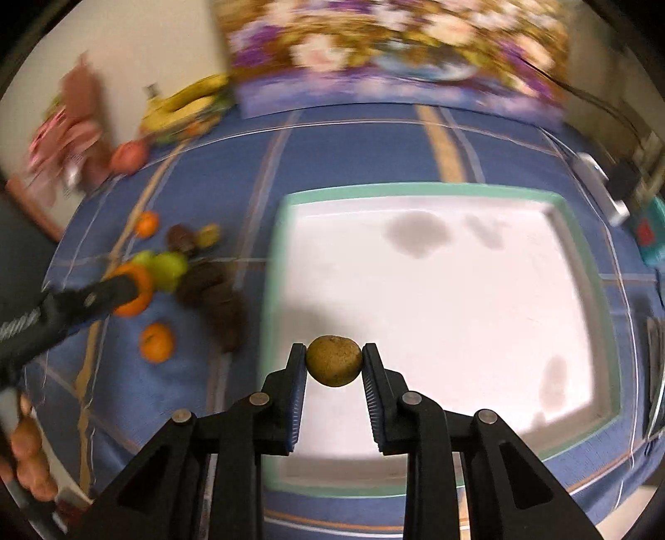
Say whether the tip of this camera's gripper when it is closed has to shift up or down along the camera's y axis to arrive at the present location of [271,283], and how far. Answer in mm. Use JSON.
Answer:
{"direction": "up", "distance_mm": 38}

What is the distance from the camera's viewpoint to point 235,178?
280mm

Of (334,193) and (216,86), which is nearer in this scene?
(334,193)

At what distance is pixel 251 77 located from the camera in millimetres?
298

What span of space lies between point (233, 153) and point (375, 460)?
0.389 meters

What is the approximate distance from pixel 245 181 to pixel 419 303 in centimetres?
23.6

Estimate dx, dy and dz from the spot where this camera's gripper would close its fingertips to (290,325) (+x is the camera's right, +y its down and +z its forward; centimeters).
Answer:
(-3.2, -0.6, 6.1)

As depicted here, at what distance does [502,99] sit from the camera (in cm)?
26.1

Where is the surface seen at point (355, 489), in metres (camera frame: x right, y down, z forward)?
(0.015, 0.127, 0.121)

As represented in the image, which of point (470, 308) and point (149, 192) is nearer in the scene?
point (470, 308)

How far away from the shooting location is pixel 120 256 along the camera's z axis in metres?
0.263

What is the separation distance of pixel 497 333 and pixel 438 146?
0.222 meters

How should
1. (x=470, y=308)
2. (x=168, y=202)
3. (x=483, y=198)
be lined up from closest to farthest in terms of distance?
(x=470, y=308) → (x=483, y=198) → (x=168, y=202)

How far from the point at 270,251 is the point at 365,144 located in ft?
0.569

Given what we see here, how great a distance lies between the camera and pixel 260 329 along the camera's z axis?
0.641 feet

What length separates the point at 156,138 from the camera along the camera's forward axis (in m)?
0.353

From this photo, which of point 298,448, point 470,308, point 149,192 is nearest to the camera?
point 298,448

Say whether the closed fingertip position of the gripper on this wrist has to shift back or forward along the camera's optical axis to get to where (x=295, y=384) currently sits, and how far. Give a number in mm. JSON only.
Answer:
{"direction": "back", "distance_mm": 39}

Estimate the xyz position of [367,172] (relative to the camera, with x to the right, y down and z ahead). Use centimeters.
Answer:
(3.8, -11.9, 24.8)

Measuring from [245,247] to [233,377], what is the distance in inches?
4.75

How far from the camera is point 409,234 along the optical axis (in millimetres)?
211

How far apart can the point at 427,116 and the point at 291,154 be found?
8.15 inches

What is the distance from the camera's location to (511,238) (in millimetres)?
195

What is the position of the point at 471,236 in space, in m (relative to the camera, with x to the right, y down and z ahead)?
(0.127, -0.044, 0.202)

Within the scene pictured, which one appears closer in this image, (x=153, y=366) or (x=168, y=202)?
(x=153, y=366)

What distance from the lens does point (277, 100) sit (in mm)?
333

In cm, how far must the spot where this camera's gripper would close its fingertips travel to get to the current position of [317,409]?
6.1
